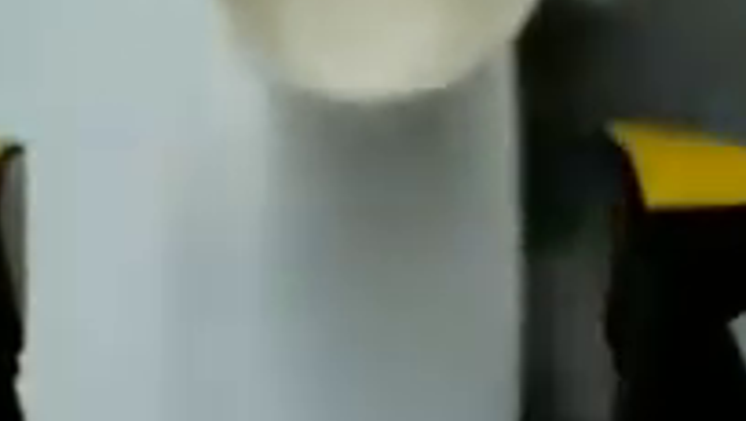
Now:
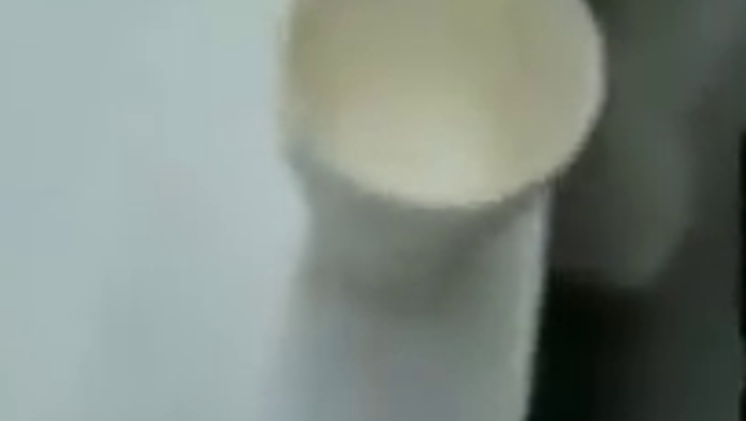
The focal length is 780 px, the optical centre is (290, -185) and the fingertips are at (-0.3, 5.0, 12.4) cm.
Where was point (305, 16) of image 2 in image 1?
out of view
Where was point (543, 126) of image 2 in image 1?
out of view
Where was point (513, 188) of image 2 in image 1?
[474, 60]
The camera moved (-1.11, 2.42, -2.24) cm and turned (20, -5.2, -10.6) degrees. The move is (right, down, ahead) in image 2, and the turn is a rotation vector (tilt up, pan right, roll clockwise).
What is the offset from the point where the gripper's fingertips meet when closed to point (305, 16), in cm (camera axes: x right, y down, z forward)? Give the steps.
Same point in image 1: out of view, so can't triangulate
Depth ≈ 17.8 cm
Right of the camera = (x − centre x) × depth ÷ focal length = (305 − 290) × 17.8 ÷ 780 = 0.3 cm
Down from the camera = (y − centre y) × depth ÷ focal length = (16 − (-185)) × 17.8 ÷ 780 = 4.6 cm
From the fingertips = (right, down, depth) − fingertips = (0.3, 4.6, 17.8) − (-0.3, 5.0, 12.4) = (0.6, -0.4, 5.4) cm
Between the fingers? no
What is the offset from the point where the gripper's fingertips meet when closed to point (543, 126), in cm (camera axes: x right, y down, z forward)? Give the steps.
Same point in image 1: out of view, so can't triangulate
Depth ≈ 15.8 cm
Right of the camera ≈ 5.6 cm
Down from the camera ≈ 6.9 cm
From the fingertips = (right, down, depth) − fingertips = (5.6, 6.9, 15.8) − (-0.3, 5.0, 12.4) = (5.9, 1.9, 3.4) cm
Between the fingers? no
